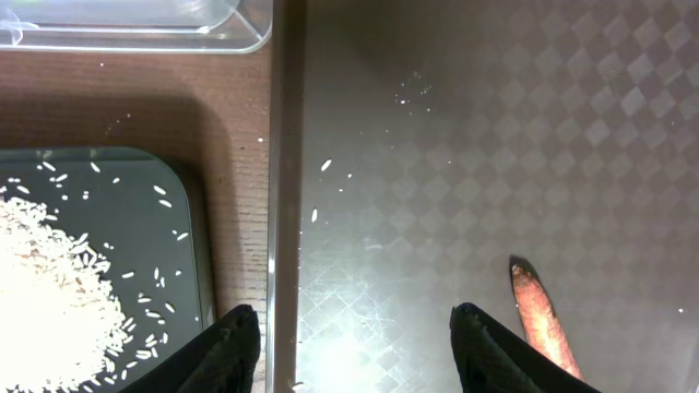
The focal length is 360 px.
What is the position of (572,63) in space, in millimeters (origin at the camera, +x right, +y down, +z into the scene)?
(118, -72, 188)

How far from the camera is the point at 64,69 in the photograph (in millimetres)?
170

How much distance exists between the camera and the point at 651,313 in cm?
22.4

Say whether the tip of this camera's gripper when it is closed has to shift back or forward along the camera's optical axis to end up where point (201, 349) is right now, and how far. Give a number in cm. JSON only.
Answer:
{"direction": "back", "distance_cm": 2.9}

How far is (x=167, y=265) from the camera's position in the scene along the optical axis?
0.191m

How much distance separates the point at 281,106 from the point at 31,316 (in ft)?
0.576

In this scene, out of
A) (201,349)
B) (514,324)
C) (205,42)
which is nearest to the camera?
(201,349)

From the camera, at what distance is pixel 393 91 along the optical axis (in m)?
0.183

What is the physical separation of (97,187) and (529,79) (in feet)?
0.761

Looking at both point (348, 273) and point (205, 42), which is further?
point (348, 273)

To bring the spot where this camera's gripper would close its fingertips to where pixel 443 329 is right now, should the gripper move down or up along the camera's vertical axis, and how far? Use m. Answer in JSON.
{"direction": "down", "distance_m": 0.046}

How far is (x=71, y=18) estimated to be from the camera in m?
0.164

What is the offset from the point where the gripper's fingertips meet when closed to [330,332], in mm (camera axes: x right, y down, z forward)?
(-12, 46, 112)

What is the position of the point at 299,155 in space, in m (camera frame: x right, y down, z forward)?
(-0.027, -0.022, 0.186)

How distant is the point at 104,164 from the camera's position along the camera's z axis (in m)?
0.178

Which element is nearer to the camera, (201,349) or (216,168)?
(201,349)

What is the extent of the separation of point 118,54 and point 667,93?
29.1 cm

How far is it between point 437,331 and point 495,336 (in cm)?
15.2

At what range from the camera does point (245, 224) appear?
7.60 inches

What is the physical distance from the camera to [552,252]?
210mm

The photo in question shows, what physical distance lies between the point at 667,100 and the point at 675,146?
0.090 feet

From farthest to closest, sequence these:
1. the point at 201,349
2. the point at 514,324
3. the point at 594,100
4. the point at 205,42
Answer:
the point at 514,324
the point at 594,100
the point at 205,42
the point at 201,349

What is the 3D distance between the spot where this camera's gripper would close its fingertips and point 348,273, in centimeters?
10.7

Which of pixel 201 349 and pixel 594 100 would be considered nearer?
pixel 201 349

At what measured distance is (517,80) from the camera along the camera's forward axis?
0.188 meters

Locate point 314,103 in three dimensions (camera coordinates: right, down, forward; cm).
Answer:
(-2.0, -4.8, 18.1)

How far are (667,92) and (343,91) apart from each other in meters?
0.181
